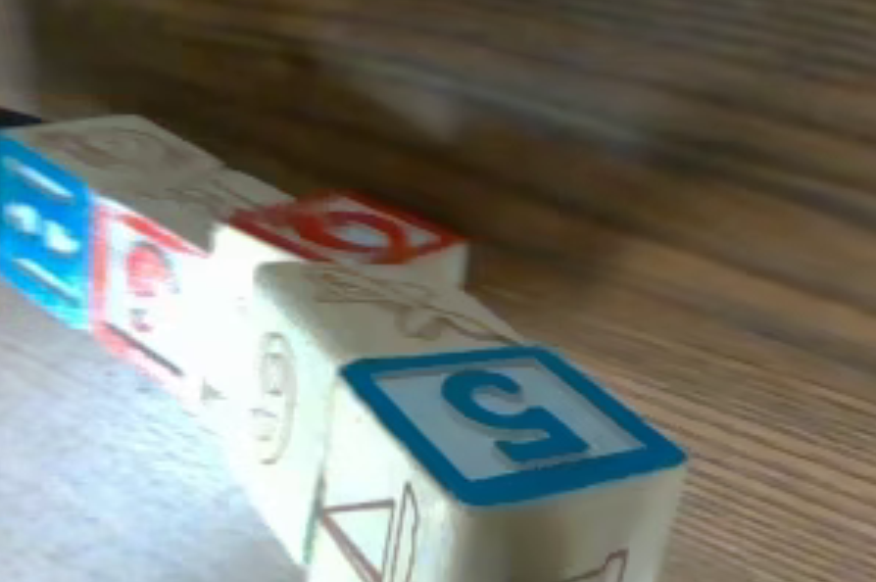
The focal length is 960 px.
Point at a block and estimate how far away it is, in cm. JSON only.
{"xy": [66, 163], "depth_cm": 17.0}
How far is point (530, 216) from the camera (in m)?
0.156
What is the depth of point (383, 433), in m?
0.101
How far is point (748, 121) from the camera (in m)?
0.133
